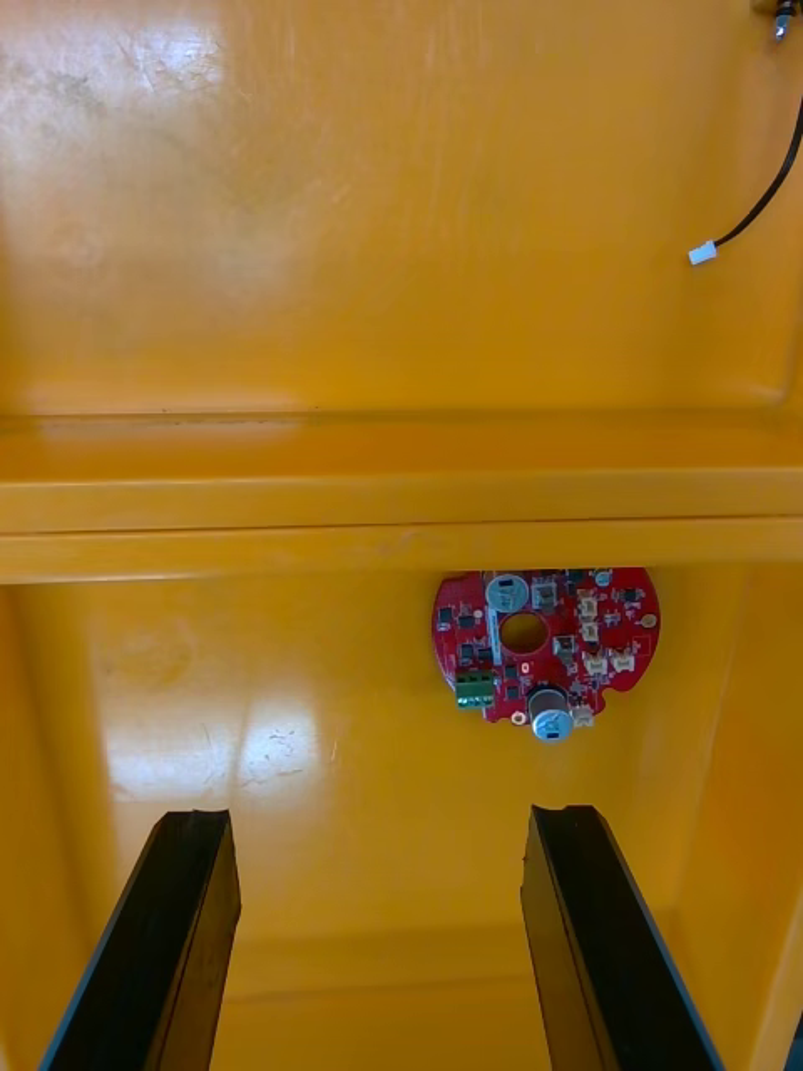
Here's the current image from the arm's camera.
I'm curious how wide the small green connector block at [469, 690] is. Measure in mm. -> Roughly 15 mm
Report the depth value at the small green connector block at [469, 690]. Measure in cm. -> Roughly 26.8 cm
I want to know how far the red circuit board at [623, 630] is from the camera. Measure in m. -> Roughly 0.263 m
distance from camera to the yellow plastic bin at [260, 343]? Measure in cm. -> Roughly 22.8 cm
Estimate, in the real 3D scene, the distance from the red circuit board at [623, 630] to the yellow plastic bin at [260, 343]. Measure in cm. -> Roughly 17.8 cm
